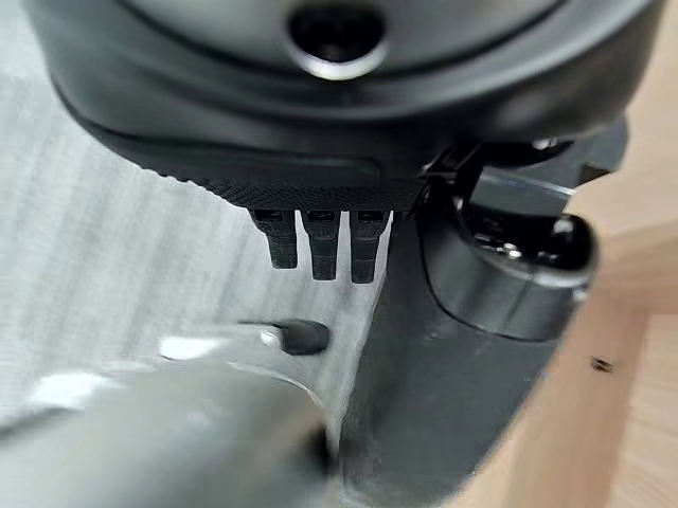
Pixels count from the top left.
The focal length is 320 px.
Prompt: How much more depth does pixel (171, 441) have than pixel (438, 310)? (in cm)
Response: About 4.1 centimeters

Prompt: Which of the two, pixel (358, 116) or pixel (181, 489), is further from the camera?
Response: Pixel (181, 489)

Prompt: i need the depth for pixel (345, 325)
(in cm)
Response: About 63.0 centimeters

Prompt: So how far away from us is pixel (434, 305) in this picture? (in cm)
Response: About 6.0 centimeters

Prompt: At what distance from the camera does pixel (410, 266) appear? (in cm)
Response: About 6.4 centimeters

